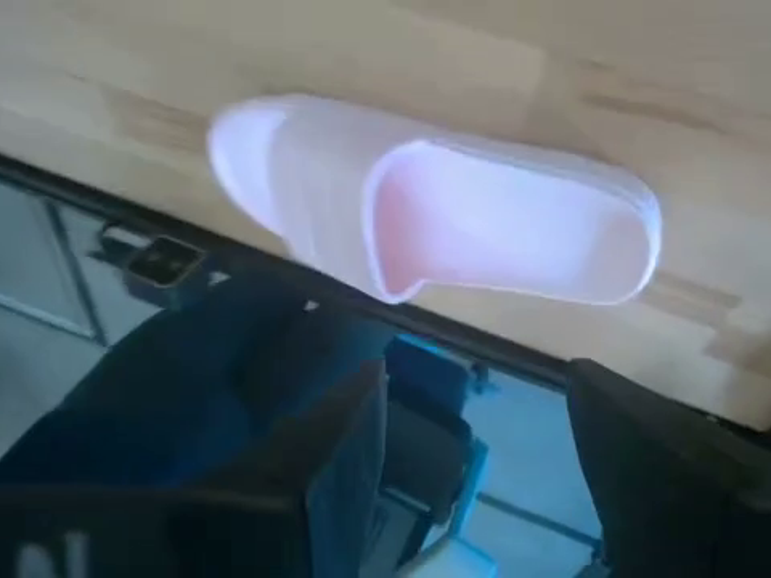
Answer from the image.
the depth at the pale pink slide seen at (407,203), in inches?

Around 10.5 inches.

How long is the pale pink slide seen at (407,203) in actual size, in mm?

248 millimeters, roughly.

